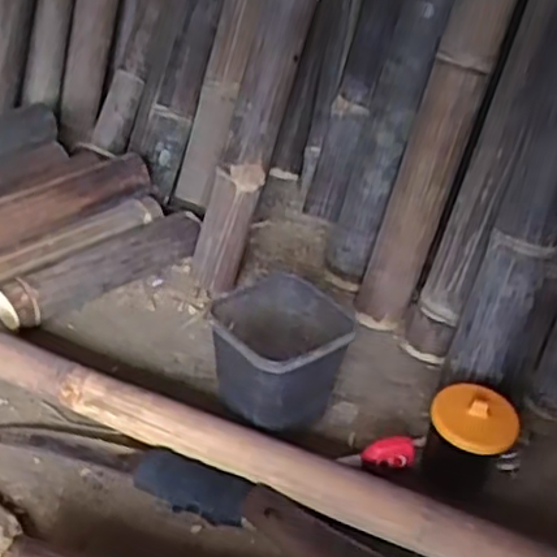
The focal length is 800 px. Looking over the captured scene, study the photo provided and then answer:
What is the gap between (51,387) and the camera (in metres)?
0.779

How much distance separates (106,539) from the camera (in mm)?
686

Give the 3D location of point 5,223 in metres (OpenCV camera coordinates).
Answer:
(-0.308, -0.062, 0.902)

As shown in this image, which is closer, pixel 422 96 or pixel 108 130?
pixel 422 96

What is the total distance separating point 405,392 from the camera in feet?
2.885

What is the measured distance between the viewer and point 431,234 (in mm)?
900

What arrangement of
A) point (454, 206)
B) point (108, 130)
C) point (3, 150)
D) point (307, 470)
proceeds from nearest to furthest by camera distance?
point (307, 470)
point (454, 206)
point (3, 150)
point (108, 130)

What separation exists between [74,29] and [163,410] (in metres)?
0.670

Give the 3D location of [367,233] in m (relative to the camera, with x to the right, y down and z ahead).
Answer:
(0.105, -0.052, 0.966)

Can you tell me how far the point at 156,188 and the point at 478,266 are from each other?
1.472 ft

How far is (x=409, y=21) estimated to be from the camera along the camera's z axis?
0.915 meters

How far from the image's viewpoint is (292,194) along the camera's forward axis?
1.177m

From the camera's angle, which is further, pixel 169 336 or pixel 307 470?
pixel 169 336

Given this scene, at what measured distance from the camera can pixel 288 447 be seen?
2.369 ft

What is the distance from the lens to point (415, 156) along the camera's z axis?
0.885m

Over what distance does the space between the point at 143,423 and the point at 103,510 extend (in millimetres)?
90

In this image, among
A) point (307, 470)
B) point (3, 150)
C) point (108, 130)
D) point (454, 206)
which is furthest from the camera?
point (108, 130)

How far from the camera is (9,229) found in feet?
2.972

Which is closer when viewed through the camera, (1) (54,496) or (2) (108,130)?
(1) (54,496)

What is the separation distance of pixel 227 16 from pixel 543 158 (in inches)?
19.81

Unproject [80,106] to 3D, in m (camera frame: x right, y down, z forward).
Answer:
(-0.302, -0.261, 1.235)

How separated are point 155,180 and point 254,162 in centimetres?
22.3
